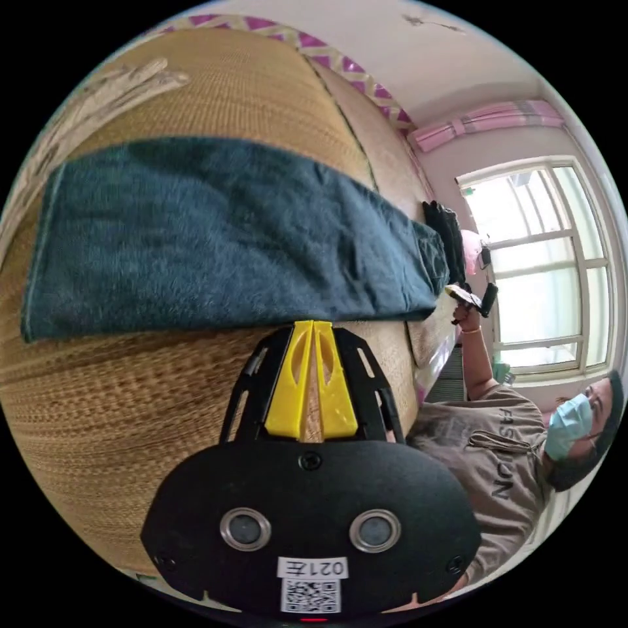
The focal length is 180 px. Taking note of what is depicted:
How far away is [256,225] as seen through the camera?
0.737 ft

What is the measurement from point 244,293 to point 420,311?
62.9 centimetres

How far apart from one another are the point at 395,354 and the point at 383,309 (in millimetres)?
204

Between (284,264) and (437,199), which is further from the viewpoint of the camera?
(437,199)

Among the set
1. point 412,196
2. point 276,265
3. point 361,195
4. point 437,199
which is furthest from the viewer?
point 437,199

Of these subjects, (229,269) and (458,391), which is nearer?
(229,269)

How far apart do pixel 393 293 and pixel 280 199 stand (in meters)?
0.37

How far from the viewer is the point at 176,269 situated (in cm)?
15.7

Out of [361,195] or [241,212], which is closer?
[241,212]

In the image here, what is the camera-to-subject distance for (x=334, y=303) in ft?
1.03

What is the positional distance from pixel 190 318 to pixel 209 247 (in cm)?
8.5

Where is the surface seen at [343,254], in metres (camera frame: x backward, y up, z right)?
(-0.340, 0.127, 0.051)

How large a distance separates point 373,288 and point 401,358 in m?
0.32

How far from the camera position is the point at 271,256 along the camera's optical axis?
24.1 cm

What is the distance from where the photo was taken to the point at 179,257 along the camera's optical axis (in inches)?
6.31

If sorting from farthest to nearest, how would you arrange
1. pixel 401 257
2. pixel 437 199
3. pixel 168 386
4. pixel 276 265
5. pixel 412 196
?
pixel 437 199, pixel 412 196, pixel 401 257, pixel 276 265, pixel 168 386

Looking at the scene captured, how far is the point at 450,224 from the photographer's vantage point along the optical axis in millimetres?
1012

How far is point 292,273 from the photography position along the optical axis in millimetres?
262

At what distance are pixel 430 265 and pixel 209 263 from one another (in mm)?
967

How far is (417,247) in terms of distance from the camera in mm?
697

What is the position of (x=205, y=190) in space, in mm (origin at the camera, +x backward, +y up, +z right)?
(-175, 166, -142)

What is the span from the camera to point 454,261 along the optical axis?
43.29 inches

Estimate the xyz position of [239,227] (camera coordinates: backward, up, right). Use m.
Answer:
(-0.210, 0.121, -0.100)
